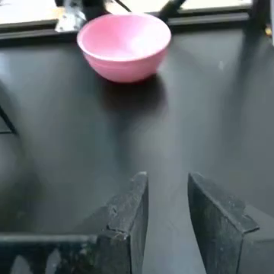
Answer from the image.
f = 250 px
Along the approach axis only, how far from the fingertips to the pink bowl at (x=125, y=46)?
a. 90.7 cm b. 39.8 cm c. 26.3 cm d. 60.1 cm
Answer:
b.
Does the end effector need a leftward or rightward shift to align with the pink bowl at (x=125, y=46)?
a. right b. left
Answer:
b.
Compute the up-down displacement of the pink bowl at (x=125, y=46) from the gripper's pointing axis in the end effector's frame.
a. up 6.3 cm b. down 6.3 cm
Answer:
a.
